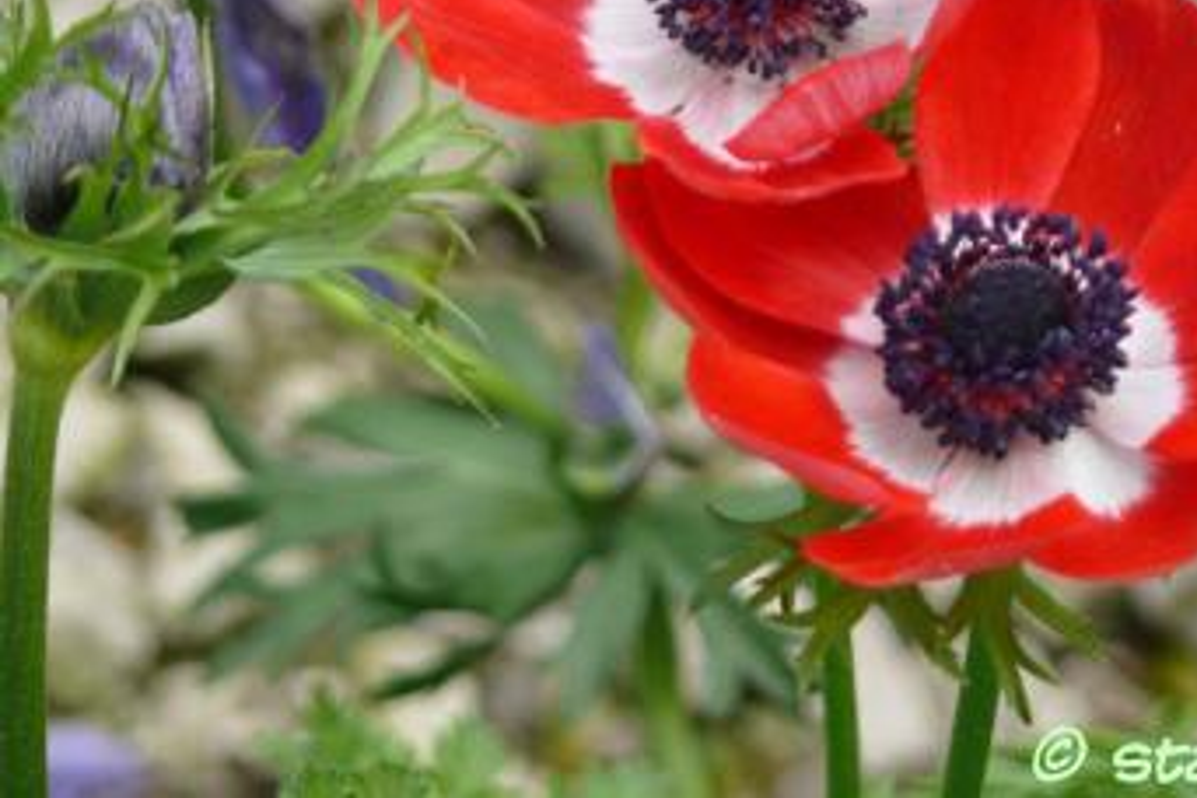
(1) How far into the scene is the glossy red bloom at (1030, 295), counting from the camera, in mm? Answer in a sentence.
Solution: Seen from the camera, the glossy red bloom at (1030, 295) lies at a depth of 469 millimeters.
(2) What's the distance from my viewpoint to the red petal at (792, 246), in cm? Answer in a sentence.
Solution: The red petal at (792, 246) lies at roughly 46.4 centimeters from the camera.
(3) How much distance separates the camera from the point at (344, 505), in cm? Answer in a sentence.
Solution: In this image, the depth of the point at (344, 505) is roughly 69.8 centimeters.
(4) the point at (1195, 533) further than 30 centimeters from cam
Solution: yep
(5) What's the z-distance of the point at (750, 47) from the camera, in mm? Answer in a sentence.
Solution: In camera coordinates, the point at (750, 47) has a depth of 493 millimeters.
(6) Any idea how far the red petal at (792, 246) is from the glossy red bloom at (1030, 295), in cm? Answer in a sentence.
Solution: The distance of the red petal at (792, 246) from the glossy red bloom at (1030, 295) is about 2.4 centimeters.
